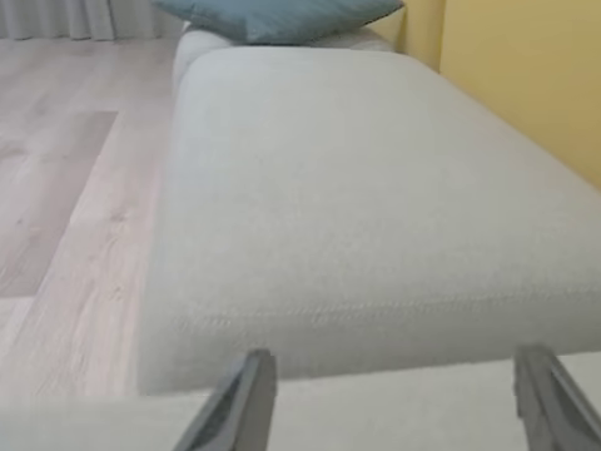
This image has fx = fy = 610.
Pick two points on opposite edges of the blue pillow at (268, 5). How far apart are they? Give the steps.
Actual size ≈ 65.4 cm
Opposite edges: (155, 5), (402, 5)
Apparent size = 402 - 155 = 247 px
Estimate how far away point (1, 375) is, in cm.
92.1
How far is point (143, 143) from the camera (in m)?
1.833
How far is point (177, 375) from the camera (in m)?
0.525
